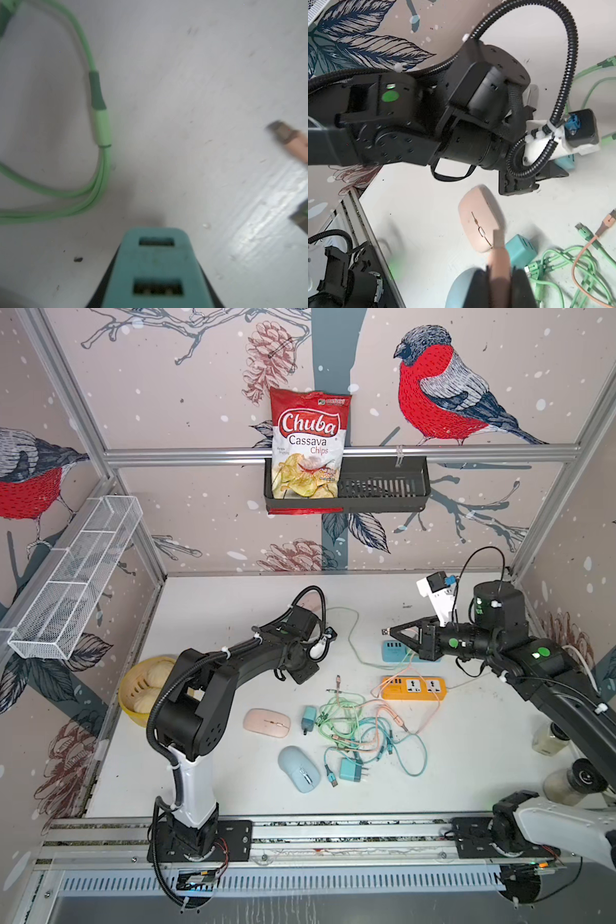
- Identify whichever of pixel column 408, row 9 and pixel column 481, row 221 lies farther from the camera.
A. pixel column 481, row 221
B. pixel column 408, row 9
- B
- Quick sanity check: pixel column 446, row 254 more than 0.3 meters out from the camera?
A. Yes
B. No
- A
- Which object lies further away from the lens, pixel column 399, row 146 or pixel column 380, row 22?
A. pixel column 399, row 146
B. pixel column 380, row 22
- B
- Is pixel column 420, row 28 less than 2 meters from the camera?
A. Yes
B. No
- A
